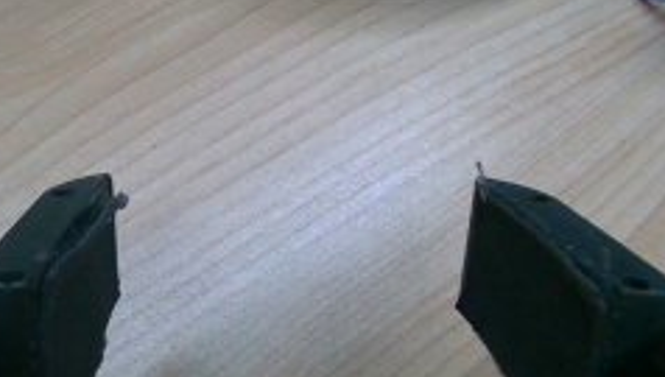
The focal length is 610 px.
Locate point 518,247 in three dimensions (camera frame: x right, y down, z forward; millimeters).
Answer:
(25, 8, 88)

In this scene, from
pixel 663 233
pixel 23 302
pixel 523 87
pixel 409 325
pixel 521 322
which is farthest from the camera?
pixel 523 87

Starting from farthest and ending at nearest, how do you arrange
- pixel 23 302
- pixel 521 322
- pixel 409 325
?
pixel 409 325
pixel 521 322
pixel 23 302

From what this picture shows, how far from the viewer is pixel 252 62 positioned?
16.5 cm

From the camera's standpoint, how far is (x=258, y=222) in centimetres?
13.8

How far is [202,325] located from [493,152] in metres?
0.08

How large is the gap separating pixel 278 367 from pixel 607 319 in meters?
0.07

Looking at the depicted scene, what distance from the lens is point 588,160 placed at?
16.0cm

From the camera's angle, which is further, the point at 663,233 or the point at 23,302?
the point at 663,233

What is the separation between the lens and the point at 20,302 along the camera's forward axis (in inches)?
2.46

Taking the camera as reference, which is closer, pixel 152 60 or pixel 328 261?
pixel 328 261

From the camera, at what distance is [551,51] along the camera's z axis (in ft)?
0.59

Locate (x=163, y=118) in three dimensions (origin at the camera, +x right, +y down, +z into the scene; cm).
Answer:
(-4.4, -1.8, 15.1)

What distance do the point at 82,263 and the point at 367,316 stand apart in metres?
0.07

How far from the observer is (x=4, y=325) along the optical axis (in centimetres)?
6.3

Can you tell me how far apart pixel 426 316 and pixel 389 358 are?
0.49 inches

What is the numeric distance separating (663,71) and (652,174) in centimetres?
3.8

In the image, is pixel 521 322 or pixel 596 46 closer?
pixel 521 322

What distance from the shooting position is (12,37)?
160 millimetres

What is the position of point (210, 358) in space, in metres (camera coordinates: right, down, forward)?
(-0.025, 0.034, 0.120)

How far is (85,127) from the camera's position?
14.6 centimetres

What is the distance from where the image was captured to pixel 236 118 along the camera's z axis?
15.4 centimetres
